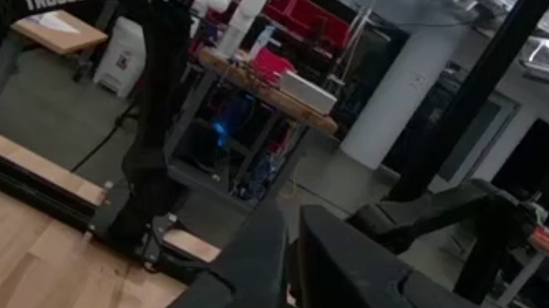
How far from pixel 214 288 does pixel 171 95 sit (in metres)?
0.74

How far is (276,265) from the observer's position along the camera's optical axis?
78 millimetres

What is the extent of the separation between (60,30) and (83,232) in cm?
168.3

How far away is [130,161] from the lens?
0.83 metres

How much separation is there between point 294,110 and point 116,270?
1.80m

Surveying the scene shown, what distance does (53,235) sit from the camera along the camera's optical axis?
807 millimetres

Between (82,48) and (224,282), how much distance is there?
242.2 centimetres

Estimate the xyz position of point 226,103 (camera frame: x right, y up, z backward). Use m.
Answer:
(-0.316, 0.326, -3.445)

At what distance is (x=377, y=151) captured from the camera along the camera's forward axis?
5.75 m

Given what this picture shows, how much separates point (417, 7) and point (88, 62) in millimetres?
3249

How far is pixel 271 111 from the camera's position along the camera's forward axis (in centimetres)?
350.0

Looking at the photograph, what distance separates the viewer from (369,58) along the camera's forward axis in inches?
220.64

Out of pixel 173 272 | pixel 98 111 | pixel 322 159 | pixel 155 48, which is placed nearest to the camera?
pixel 155 48

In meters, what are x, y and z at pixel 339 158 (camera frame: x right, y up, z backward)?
(0.685, -0.043, -5.866)

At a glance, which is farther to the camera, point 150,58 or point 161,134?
point 161,134

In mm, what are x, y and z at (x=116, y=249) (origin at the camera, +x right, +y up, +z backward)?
(-260, -156, -870)

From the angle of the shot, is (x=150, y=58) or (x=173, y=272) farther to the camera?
(x=173, y=272)

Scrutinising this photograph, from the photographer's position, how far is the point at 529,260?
4.82 m

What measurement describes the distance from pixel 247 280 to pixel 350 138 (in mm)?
5751

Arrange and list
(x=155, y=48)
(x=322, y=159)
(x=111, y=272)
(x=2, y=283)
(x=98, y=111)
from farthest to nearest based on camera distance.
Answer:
1. (x=322, y=159)
2. (x=98, y=111)
3. (x=111, y=272)
4. (x=155, y=48)
5. (x=2, y=283)

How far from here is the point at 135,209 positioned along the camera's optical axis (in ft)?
2.81

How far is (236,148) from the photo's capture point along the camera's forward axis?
351.7cm
